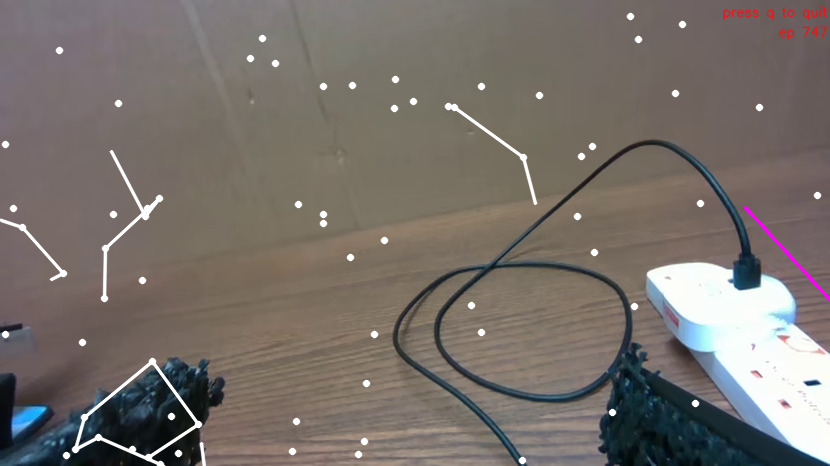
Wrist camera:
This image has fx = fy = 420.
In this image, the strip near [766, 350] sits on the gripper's right.
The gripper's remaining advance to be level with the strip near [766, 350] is 14.0 cm.
